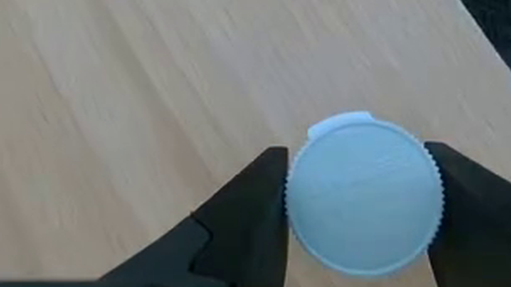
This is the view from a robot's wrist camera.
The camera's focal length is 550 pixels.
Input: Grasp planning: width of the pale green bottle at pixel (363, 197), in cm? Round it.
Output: 3 centimeters.
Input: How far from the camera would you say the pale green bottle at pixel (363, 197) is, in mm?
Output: 91 millimeters.
